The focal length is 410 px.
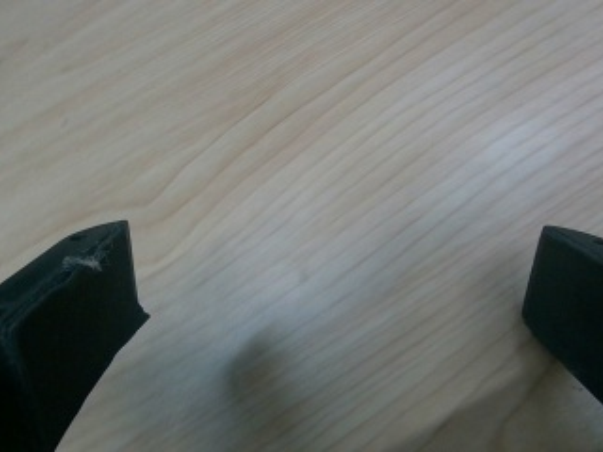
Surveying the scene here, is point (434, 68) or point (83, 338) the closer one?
point (83, 338)

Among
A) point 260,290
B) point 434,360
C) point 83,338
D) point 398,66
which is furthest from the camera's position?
point 398,66

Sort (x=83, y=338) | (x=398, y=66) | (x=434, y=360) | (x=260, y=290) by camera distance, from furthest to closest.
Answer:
(x=398, y=66)
(x=260, y=290)
(x=434, y=360)
(x=83, y=338)

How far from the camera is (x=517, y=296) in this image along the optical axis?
10.1cm

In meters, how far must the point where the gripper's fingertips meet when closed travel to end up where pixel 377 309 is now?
0.021

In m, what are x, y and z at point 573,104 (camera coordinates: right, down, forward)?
(0.079, -0.035, 0.120)

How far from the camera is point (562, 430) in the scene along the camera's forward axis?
87 mm

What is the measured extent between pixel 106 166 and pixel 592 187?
165 mm

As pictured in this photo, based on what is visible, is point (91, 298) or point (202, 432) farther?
point (202, 432)

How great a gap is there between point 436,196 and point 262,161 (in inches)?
2.33

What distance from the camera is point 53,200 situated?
16.2cm

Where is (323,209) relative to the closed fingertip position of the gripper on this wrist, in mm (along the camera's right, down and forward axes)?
(-1, -11, 14)

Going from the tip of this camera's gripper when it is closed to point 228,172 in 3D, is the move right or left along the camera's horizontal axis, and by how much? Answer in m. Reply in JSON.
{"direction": "left", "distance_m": 0.033}

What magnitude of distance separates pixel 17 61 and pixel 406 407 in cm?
26.0

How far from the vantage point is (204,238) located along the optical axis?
0.134m

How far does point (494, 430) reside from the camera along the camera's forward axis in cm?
9.0

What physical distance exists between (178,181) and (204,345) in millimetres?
62

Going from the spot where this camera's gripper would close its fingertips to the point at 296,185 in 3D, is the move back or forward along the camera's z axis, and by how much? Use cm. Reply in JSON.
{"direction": "forward", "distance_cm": 2.1}

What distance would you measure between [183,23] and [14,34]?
4.93 inches

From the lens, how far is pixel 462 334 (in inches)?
3.94

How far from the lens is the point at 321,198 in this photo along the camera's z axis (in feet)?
0.423

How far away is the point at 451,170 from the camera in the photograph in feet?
0.397

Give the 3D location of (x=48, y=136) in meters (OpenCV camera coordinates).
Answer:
(-0.116, -0.041, 0.183)

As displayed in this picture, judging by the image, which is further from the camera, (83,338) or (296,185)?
(296,185)

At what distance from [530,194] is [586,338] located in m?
0.050

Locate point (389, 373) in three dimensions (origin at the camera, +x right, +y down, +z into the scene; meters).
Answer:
(0.021, 0.036, 0.101)

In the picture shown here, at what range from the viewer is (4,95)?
0.210 m
